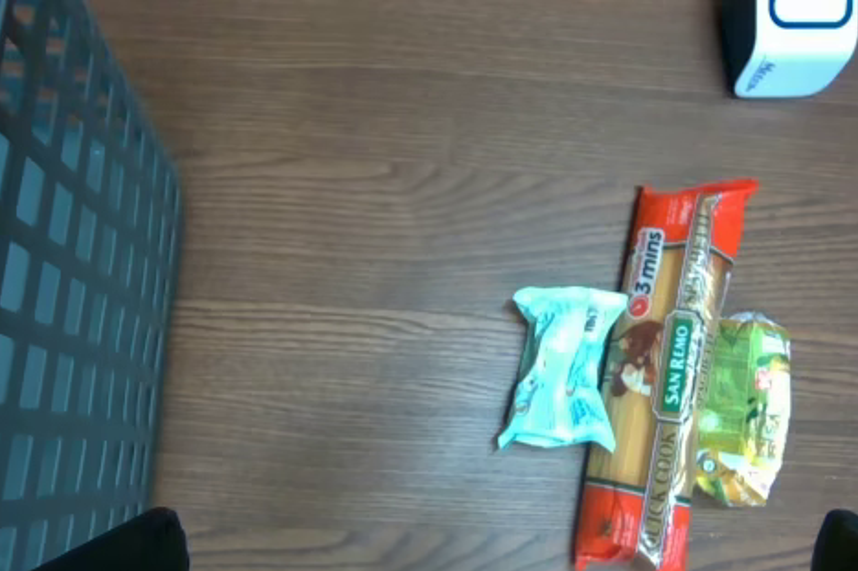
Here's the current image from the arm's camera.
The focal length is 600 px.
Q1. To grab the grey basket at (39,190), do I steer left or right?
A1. Easy: left.

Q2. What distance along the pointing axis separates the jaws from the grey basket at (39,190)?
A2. Around 18.4 cm forward.

